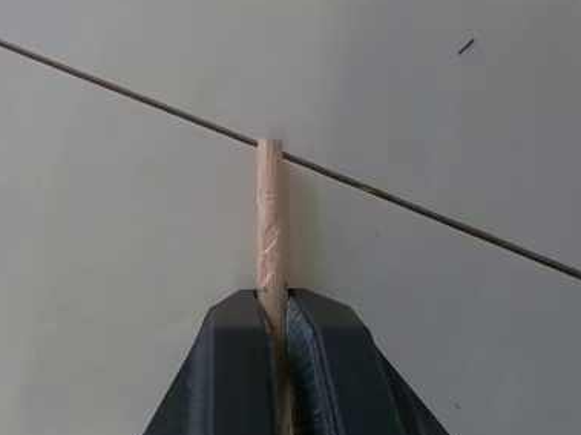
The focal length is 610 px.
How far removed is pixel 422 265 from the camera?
0.115 m

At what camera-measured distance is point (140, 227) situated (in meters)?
0.112

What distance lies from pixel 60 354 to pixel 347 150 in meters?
0.066

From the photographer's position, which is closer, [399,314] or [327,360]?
[327,360]

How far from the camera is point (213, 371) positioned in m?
0.069

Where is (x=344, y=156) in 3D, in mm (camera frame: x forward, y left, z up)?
(121, -10, 12)

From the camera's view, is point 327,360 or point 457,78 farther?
point 457,78

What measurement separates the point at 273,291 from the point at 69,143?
5.2 centimetres

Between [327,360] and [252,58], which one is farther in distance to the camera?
[252,58]

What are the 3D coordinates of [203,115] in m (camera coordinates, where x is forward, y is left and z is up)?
(0.122, 0.018, 0.020)

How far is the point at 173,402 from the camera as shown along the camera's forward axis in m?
0.068

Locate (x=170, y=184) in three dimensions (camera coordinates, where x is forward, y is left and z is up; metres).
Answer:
(0.116, 0.023, 0.006)

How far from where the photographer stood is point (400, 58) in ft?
0.427

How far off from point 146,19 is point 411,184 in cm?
6.4

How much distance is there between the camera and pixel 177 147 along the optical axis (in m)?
0.119

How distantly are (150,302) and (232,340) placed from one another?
39 mm

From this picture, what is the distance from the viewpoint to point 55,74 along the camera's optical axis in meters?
0.122

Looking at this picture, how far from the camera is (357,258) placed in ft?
0.370

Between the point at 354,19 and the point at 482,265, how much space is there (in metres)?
0.057

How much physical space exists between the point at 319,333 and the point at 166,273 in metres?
0.043

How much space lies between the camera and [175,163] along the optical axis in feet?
0.387
